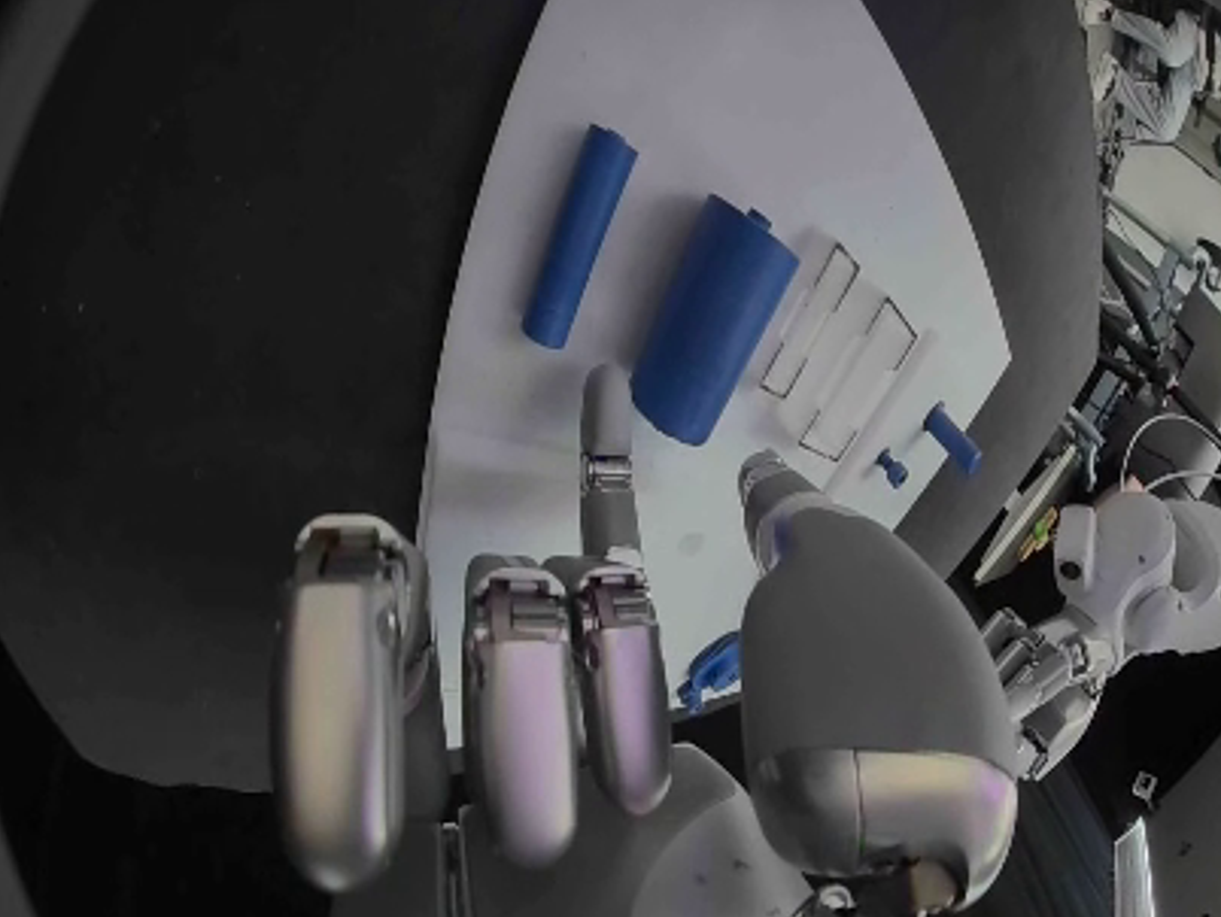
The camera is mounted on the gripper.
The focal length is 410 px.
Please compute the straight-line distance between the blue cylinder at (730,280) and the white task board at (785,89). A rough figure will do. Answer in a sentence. I get 6 centimetres.
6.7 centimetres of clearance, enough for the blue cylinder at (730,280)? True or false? true
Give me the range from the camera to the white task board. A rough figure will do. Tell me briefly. Approximately 10 centimetres.
